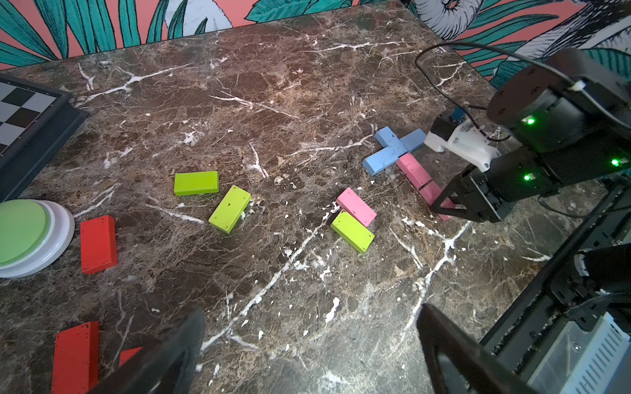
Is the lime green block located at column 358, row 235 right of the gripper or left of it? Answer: right
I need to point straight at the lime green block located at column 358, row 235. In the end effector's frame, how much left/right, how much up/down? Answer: right by 7 centimeters, down by 11 centimeters
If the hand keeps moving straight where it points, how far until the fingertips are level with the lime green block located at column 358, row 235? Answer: 20 centimeters
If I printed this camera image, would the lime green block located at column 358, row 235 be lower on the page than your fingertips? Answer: no
